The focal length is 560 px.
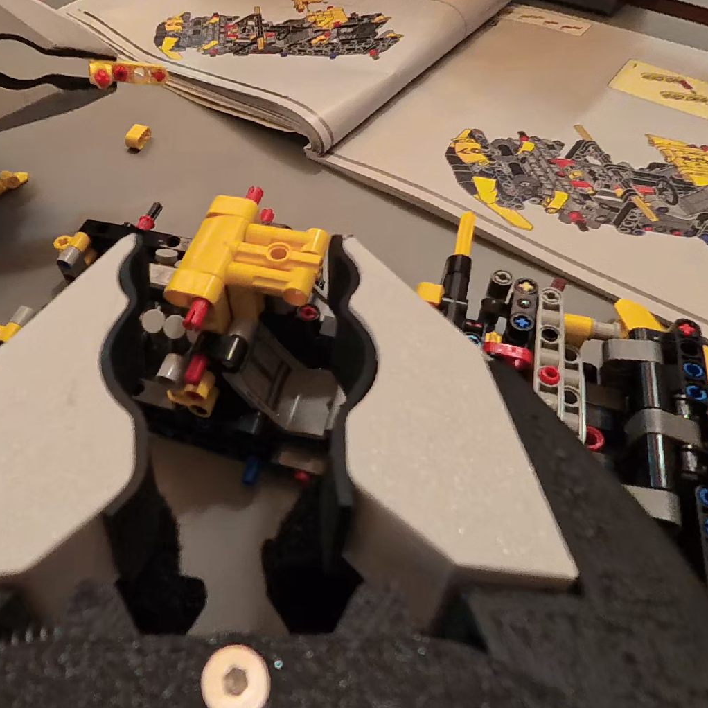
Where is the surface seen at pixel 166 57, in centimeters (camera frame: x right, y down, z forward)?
(-11.9, -18.6, 31.5)

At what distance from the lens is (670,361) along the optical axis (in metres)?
0.20

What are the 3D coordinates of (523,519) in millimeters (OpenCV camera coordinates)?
(19, 19, 76)

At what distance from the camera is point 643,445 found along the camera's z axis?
17.5 centimetres

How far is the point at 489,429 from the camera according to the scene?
87 mm

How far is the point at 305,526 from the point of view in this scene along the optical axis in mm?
178

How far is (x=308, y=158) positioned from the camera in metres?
0.27

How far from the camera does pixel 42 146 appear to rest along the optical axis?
0.27 metres

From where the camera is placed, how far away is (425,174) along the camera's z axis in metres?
0.26

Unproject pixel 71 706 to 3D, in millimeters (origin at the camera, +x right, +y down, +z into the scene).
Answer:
(-25, 30, 47)

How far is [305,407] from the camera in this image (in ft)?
0.59

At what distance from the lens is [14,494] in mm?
65
